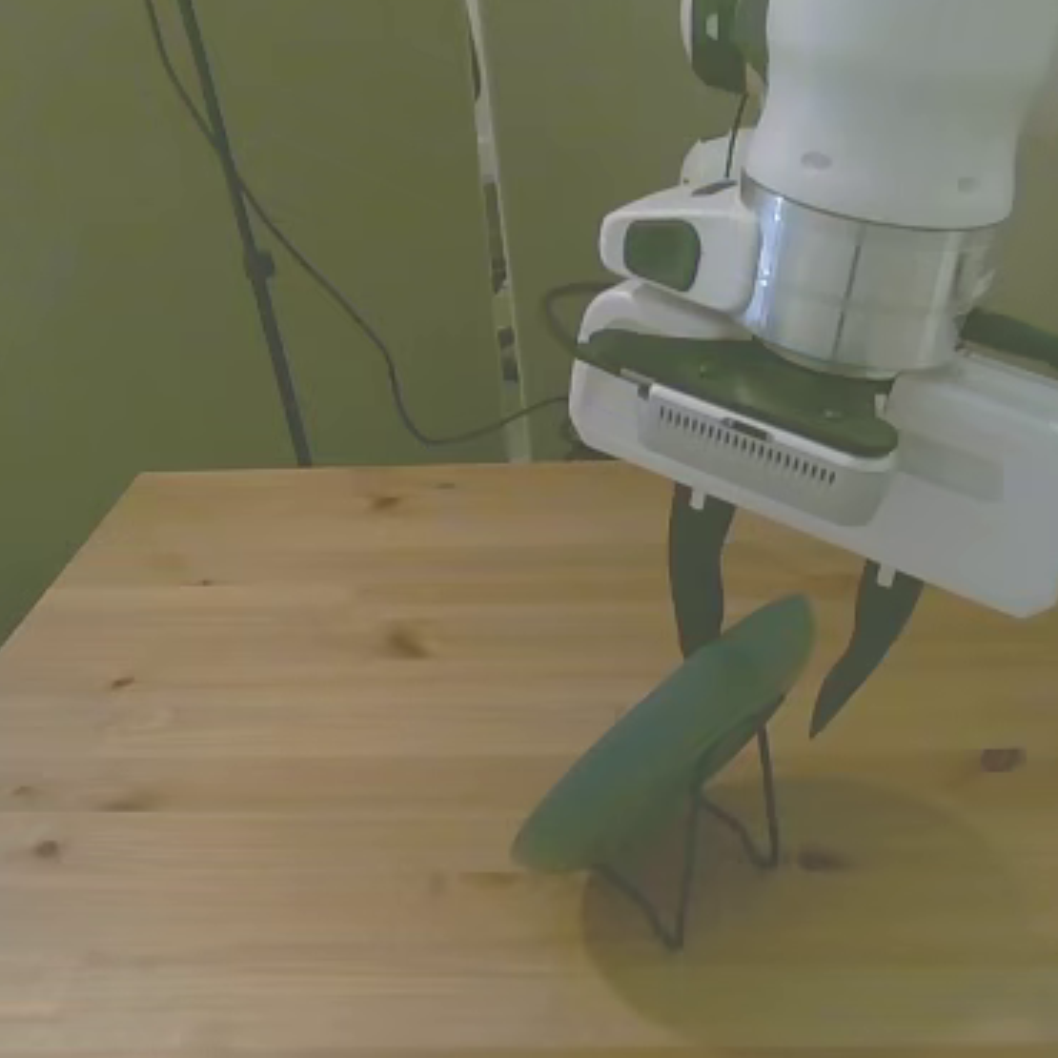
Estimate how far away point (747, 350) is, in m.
0.39
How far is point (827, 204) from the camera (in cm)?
33.1
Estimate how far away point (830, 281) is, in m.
0.34
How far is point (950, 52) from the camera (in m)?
0.30
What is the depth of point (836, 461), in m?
0.40
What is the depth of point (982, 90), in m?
0.31
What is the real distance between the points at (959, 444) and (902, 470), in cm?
2.2
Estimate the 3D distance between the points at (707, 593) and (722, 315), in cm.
14.0
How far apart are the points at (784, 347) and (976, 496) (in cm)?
8.2
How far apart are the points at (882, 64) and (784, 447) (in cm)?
13.8
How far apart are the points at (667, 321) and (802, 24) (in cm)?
11.2
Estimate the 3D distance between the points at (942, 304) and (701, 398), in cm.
10.0
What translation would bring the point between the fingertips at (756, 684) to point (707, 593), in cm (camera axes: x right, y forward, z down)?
-2.2, -1.0, -4.0
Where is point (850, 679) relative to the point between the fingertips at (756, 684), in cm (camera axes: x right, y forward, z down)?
3.3, -4.2, -0.8
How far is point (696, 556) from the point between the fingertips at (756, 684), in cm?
6.8
